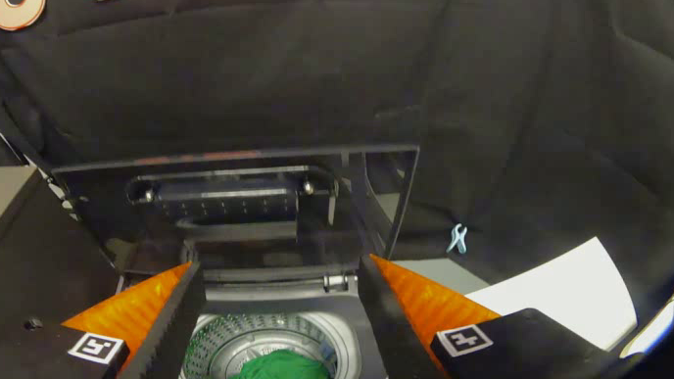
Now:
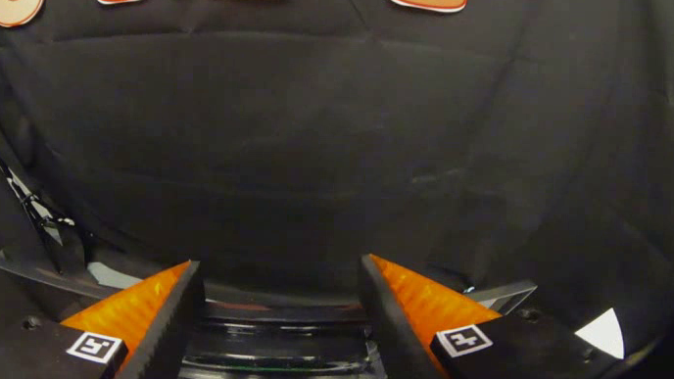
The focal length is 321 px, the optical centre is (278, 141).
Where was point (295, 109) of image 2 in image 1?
[265, 65]
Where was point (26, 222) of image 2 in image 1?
[46, 200]
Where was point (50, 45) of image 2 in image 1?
[54, 39]
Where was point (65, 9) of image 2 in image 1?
[64, 8]
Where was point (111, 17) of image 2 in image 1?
[105, 9]
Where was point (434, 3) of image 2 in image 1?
out of view
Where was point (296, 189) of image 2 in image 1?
[277, 135]
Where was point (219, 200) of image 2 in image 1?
[215, 153]
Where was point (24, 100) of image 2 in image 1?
[34, 91]
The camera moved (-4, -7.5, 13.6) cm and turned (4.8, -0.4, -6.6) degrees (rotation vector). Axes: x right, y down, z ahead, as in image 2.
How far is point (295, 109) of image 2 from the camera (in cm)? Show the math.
Match in image 1: (265, 65)
Lens distortion: too large to triangulate
Depth by eye ≈ 62.3 cm
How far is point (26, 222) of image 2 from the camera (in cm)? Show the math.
Match in image 1: (46, 200)
Lens distortion: too large to triangulate
Depth by eye ≈ 88.9 cm
